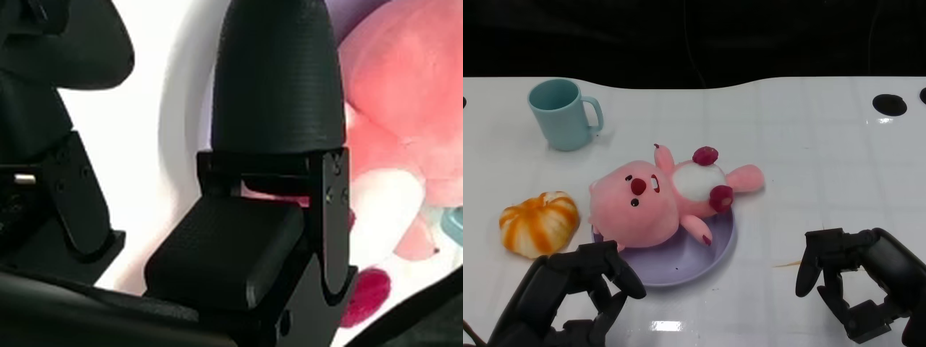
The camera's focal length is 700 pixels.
How far is the doll at <451, 100> located from the surface at <408, 154>?
[A] 2 cm
[B] 3 cm
-> [B] 3 cm
Please verify whether the lens is less than 20 cm from the surface at <117, 156>.
[A] Yes
[B] No
-> [B] No
I wonder if the surface at <408, 154> is further away from the camera than the surface at <377, 7>.
[A] Yes
[B] No
-> [B] No
the depth at the surface at <110, 98>?
[A] 28 cm
[B] 45 cm
-> [A] 28 cm
Tell me the distance from the viewpoint to the doll at <451, 100>.
[A] 30 cm
[B] 54 cm
-> [A] 30 cm
